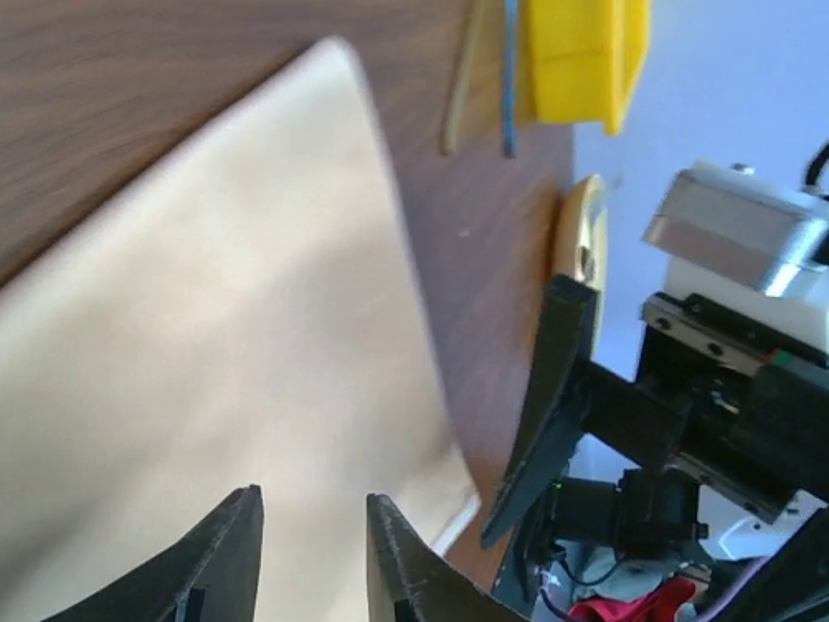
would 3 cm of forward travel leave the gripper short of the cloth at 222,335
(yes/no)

yes

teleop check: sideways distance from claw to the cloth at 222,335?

Probably 2.9 cm to the left.

